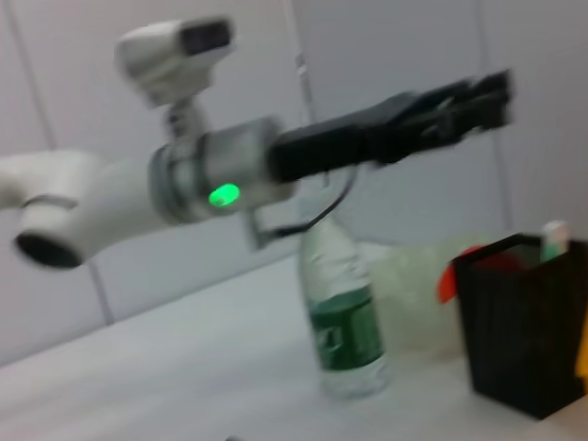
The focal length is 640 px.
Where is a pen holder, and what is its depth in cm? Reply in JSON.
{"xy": [523, 304], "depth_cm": 44.2}
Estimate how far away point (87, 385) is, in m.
0.742
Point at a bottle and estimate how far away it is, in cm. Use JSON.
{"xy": [333, 272], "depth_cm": 53.2}
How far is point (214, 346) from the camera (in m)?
0.769
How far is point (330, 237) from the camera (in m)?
0.533
